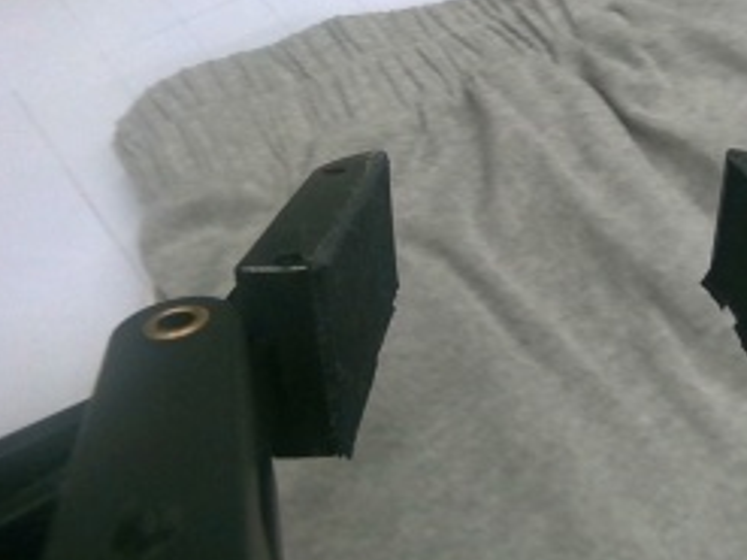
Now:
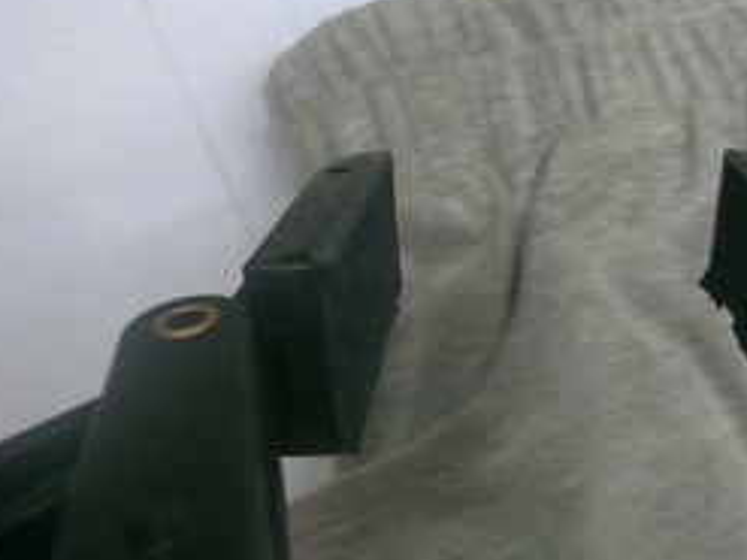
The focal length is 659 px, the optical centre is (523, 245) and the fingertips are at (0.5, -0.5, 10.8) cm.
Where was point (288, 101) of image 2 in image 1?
[128, 144]
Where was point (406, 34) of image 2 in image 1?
[205, 87]
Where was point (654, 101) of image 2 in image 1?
[395, 102]
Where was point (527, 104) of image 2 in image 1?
[304, 120]
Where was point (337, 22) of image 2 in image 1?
[155, 88]
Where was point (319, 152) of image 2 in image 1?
[151, 172]
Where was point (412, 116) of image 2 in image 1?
[215, 137]
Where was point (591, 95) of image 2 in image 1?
[348, 106]
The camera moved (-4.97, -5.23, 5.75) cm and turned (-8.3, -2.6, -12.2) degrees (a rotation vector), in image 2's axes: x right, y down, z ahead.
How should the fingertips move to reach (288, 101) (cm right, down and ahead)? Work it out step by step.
Same point in image 1: (128, 144)
Lens distortion: small
With the camera's turn undone = (128, 144) rotated by (8.3, 2.6, 12.2) degrees = (192, -33)
Disparity in y = -33 − 101 = -134 px
Pixels from centre = -33 − 245 = -278 px
Depth = (focal length × move down − pixels from centre × move ahead) ÷ disparity = (659 × (-5.23) − (-278) × 5.75) ÷ (-134) = (-3446.57 − (-1598.5)) ÷ (-134) = -1848.07 ÷ (-134) = 13.8 cm
Right of the camera = (x − centre x) × depth ÷ focal length = (288 − 523) × 13.8 ÷ 659 = -4.9 cm
Down from the camera = (y − centre y) × depth ÷ focal length = (101 − 245) × 13.8 ÷ 659 = -3.0 cm
From the fingertips = (right, down, depth) − fingertips = (-4.9, -3.0, 13.8) − (0.5, -0.5, 10.8) = (-5.4, -2.5, 3.0) cm
Between the fingers? no
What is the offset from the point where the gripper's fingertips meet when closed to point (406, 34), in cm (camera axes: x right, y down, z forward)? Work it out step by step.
Same point in image 1: (205, 87)
Lens distortion: small
With the camera's turn undone = (205, 87) rotated by (8.3, 2.6, 12.2) degrees = (277, -78)
Disparity in x = 277 − 406 = -129 px
Pixels from centre = 277 − 523 = -246 px
Depth = (focal length × move right − pixels from centre × move ahead) ÷ disparity = (659 × (-4.97) − (-246) × 5.75) ÷ (-129) = (-3275.23 − (-1414.5)) ÷ (-129) = -1860.73 ÷ (-129) = 14.4 cm
Right of the camera = (x − centre x) × depth ÷ focal length = (406 − 523) × 14.4 ÷ 659 = -2.6 cm
Down from the camera = (y − centre y) × depth ÷ focal length = (34 − 245) × 14.4 ÷ 659 = -4.6 cm
From the fingertips = (right, down, depth) − fingertips = (-2.6, -4.6, 14.4) − (0.5, -0.5, 10.8) = (-3.1, -4.1, 3.6) cm
Between the fingers? no
